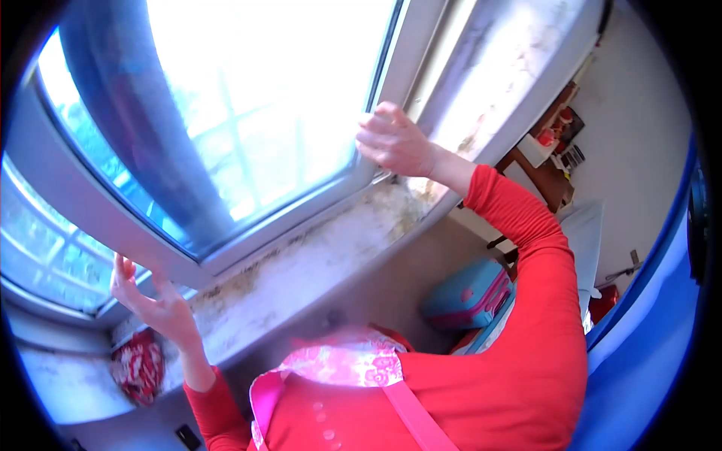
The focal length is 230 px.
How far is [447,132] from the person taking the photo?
0.376 metres

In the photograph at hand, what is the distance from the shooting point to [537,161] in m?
1.035

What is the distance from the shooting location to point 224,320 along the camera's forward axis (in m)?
0.366

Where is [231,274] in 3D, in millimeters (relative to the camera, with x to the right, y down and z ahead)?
(-233, 95, 400)

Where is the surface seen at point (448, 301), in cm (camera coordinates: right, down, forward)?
(46.5, 36.7, 101.2)

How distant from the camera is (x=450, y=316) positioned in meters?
0.987

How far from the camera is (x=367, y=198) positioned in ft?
1.749

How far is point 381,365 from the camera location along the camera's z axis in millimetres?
232

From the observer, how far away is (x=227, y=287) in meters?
0.394

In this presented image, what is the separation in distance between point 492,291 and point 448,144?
805 millimetres

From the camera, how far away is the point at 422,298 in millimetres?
1137

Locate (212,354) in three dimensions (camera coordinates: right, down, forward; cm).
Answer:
(-26.6, 24.6, 33.2)

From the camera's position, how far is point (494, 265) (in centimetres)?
106.1
